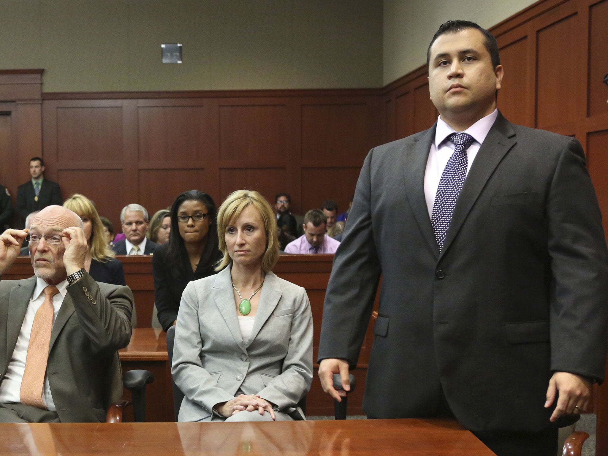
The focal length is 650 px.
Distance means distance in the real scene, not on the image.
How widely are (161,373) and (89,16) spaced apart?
804 cm

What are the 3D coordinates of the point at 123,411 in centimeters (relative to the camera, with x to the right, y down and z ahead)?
(-69, 71, 248)

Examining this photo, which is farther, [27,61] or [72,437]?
[27,61]

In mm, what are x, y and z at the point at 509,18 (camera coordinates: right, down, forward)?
(1845, -1877, 5789)

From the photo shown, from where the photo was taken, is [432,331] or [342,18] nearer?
[432,331]

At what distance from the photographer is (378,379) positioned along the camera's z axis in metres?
1.62

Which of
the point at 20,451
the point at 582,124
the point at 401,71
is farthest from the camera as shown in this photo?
the point at 401,71

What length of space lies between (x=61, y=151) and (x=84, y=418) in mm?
8289

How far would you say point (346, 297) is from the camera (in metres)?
1.65

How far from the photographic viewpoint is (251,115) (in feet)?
32.4

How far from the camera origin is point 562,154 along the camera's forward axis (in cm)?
151

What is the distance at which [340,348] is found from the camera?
1.61 meters

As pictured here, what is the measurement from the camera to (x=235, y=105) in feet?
32.3

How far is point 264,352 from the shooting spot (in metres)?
2.40

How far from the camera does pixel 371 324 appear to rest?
13.4ft

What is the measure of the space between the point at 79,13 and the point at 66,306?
27.6ft

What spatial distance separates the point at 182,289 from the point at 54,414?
128 cm

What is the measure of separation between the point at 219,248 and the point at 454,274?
133 cm

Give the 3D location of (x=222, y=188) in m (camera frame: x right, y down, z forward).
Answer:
(-1.25, -0.61, 9.88)

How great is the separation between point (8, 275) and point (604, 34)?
172 inches

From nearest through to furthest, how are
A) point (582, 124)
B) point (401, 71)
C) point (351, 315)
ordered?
point (351, 315) → point (582, 124) → point (401, 71)

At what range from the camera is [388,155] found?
1723 mm
